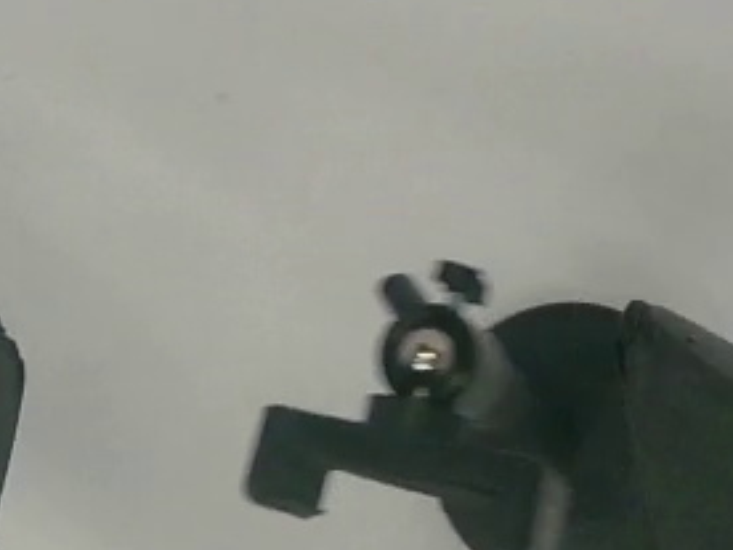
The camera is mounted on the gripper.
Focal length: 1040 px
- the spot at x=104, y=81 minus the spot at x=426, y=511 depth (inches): 5
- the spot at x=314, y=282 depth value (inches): 19
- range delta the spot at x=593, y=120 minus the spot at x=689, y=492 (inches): 13
